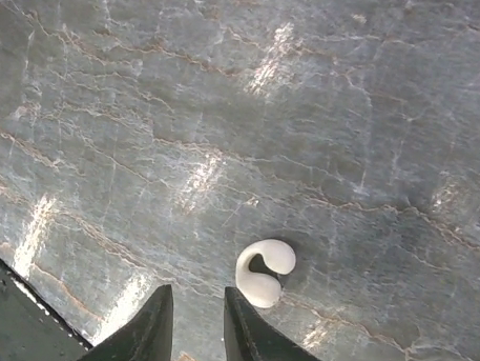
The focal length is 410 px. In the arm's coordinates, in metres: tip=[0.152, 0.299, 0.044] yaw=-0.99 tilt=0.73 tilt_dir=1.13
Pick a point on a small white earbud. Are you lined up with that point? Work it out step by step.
Small white earbud: pixel (261, 287)
Where the gripper would land if it went straight down: (232, 267)
Offset right in the image ≈ 0.017 m
Offset up in the image ≈ -0.004 m
Image right, in the arm's axes = (cos(yaw), sin(yaw)) = (cos(-0.99), sin(-0.99)) = (0.549, -0.836)
Image up, in the arm's axes = (-sin(yaw), cos(yaw)) = (0.836, 0.549)
Move = offset right × image right + offset up × image up = 0.017 × (0.549, -0.836) + (-0.004) × (0.836, 0.549) = (0.006, -0.016) m
New position = tip + move = (0.152, 0.299) + (0.006, -0.016) = (0.158, 0.283) m
Length of the move = √(0.006² + (-0.016)²) = 0.017 m
Lined up (within 0.02 m)? 0.017 < 0.02, so yes
